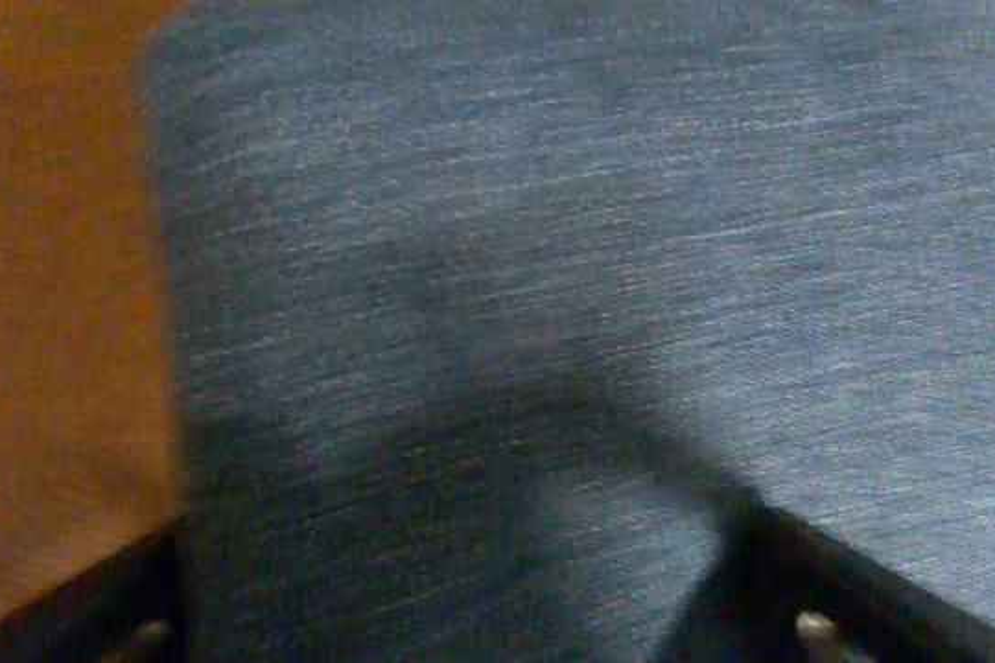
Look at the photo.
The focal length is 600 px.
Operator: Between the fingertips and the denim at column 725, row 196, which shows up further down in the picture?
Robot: The fingertips.
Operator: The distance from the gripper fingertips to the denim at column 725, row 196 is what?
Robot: About 73 millimeters.
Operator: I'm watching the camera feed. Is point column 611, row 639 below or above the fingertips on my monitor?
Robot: Below.
